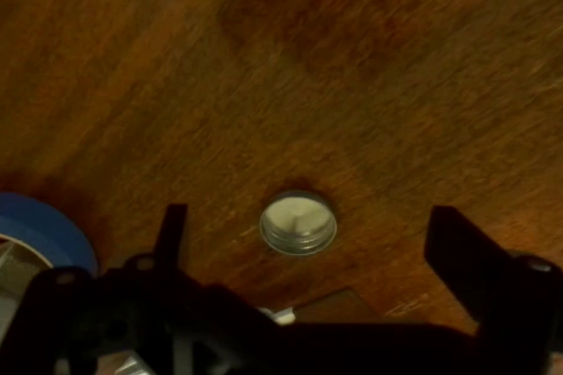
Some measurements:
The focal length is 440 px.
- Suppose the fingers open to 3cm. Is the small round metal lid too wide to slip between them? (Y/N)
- Y
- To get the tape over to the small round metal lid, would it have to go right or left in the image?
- right
